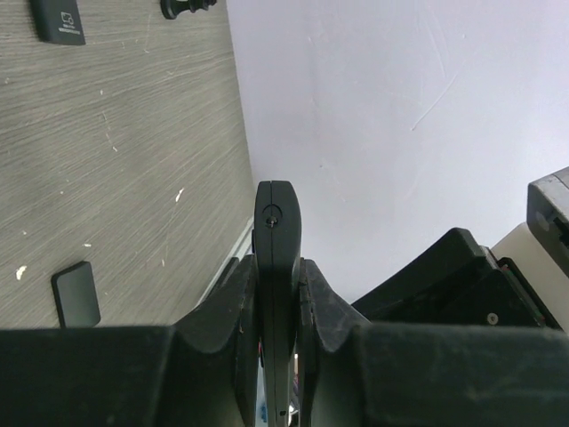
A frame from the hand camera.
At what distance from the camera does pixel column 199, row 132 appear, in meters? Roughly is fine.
approximately 0.54m

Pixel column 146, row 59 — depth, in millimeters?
approximately 412mm

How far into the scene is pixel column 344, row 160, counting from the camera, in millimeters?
approximately 752mm

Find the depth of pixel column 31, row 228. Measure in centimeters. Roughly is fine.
approximately 27cm

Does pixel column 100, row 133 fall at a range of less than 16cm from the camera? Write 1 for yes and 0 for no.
0

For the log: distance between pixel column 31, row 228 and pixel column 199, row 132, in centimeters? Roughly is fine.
approximately 30cm

